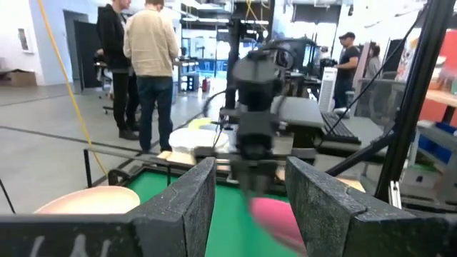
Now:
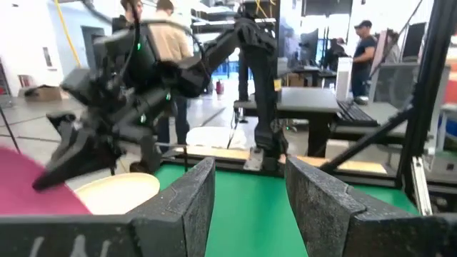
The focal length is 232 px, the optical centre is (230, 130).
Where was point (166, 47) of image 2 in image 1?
[153, 43]
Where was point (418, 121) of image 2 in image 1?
[398, 144]
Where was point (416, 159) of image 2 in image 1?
[394, 183]
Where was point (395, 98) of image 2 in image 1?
[374, 110]
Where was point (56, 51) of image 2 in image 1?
[33, 34]
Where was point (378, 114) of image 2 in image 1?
[358, 130]
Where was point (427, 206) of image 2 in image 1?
hidden
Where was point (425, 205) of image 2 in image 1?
hidden
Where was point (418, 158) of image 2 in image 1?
[395, 182]
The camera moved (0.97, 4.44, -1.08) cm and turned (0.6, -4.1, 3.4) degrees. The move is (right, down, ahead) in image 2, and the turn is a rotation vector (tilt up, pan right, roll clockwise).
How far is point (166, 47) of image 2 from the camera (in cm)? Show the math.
Same point in image 1: (153, 43)
Lens distortion: small
Without the rotation = (153, 43) rotated by (-0.6, 4.1, -3.4) degrees = (166, 52)
Parallax in y = 52 - 47 = 5 px, too small to triangulate
Estimated depth ≈ 233.1 cm
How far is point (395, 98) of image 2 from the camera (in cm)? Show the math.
Same point in image 1: (374, 110)
Lens distortion: small
Without the rotation = (374, 110) rotated by (-0.6, 4.1, -3.4) degrees = (396, 102)
Parallax in y = 102 - 98 = 4 px, too small to triangulate
Estimated depth ≈ 188.5 cm
